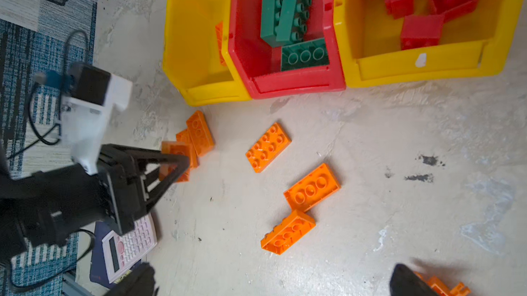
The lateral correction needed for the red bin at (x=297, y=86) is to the right.
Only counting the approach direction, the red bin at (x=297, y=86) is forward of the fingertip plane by 210 millimetres.
